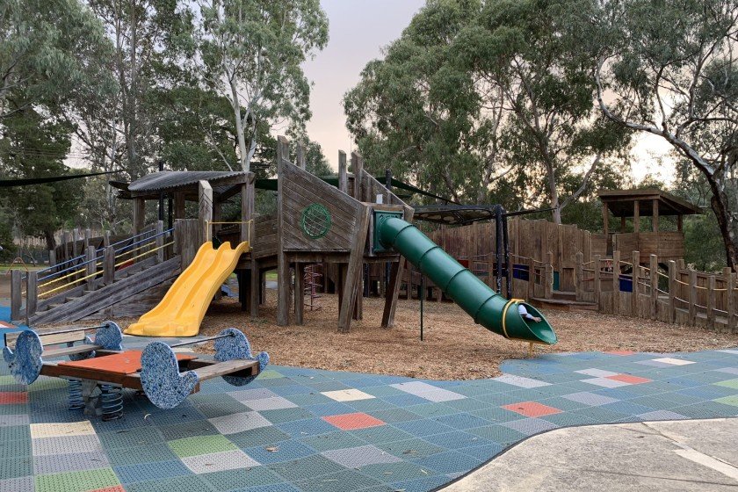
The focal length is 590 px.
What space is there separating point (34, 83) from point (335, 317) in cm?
2653

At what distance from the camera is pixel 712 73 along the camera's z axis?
912 inches

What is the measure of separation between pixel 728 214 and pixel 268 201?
25846 mm

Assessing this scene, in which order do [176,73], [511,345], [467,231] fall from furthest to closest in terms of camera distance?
[176,73]
[467,231]
[511,345]

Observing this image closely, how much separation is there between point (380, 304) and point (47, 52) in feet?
64.4

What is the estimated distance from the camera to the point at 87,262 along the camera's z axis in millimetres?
12977

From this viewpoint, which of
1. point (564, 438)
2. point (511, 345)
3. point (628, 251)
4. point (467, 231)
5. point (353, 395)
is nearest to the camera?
point (564, 438)

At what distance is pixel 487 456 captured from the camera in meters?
4.53

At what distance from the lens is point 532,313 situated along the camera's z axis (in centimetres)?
905

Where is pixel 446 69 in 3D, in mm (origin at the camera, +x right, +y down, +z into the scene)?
(3889, -8810, 29266)

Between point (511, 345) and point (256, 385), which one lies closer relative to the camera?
point (256, 385)

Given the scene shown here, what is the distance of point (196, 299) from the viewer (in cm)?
1143

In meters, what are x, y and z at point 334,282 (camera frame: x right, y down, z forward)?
(-1.33, 1.40, 22.50)

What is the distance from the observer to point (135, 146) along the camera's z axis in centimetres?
3544

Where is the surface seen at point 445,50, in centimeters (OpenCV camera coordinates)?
(411, -1046, 3131)

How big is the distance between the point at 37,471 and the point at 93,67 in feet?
106

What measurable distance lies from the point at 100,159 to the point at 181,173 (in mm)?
22754

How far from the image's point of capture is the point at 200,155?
32469 mm

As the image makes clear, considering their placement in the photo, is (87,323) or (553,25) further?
(553,25)

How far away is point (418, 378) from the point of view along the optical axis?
24.1ft

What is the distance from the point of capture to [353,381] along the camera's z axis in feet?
23.3

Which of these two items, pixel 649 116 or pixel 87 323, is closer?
pixel 87 323

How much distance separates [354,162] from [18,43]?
19892mm
